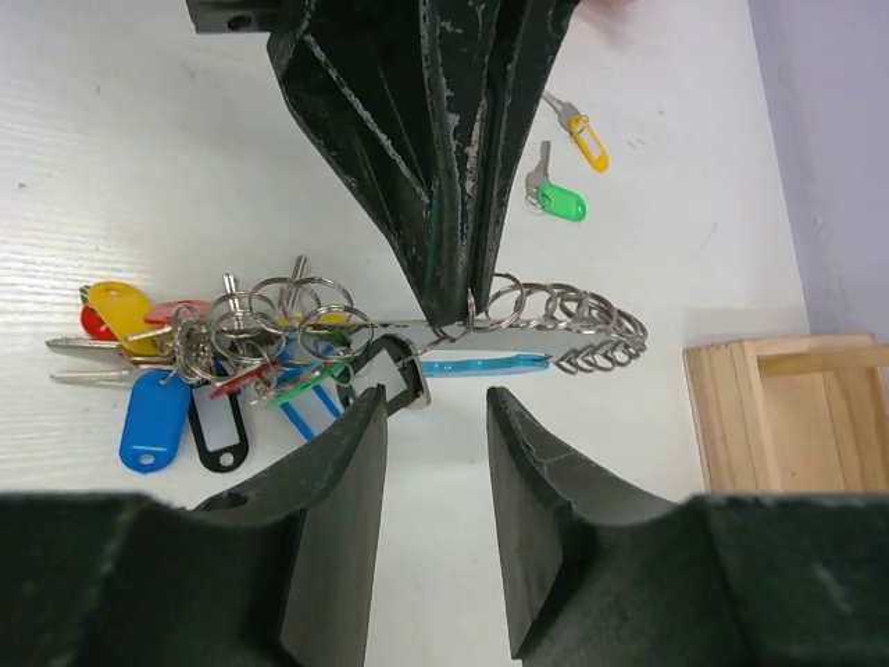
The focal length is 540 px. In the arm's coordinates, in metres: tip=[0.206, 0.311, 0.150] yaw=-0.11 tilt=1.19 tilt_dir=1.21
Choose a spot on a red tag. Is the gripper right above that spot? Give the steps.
Red tag: at (93, 325)
Spot straight below the gripper: (409, 401)
Gap right in the image ≈ -0.085 m
Gap up in the image ≈ 0.038 m
Image right, in the arm's axes = (cos(yaw), sin(yaw)) = (cos(-0.11), sin(-0.11)) = (0.994, -0.110)
Image up, in the arm's axes = (-sin(yaw), cos(yaw)) = (0.110, 0.994)
Move = gap right × image right + gap up × image up = -0.085 × (0.994, -0.110) + 0.038 × (0.110, 0.994) = (-0.080, 0.047) m
Target = tip + move = (0.206, 0.311) + (-0.080, 0.047) = (0.126, 0.358) m
Length of the move = √((-0.080)² + 0.047²) = 0.093 m
Lined up (within 0.02 m)? 0.093 ≥ 0.02, so no
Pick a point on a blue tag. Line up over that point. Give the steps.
Blue tag: at (159, 406)
Spot straight below the gripper: (409, 401)
Gap right in the image ≈ -0.057 m
Gap up in the image ≈ 0.005 m
Image right, in the arm's axes = (cos(yaw), sin(yaw)) = (cos(-0.11), sin(-0.11)) = (0.994, -0.110)
Image up, in the arm's axes = (-sin(yaw), cos(yaw)) = (0.110, 0.994)
Move = gap right × image right + gap up × image up = -0.057 × (0.994, -0.110) + 0.005 × (0.110, 0.994) = (-0.056, 0.011) m
Target = tip + move = (0.206, 0.311) + (-0.056, 0.011) = (0.150, 0.322) m
Length of the move = √((-0.056)² + 0.011²) = 0.057 m
Lined up before the move (within 0.02 m)? 0.057 ≥ 0.02, so no
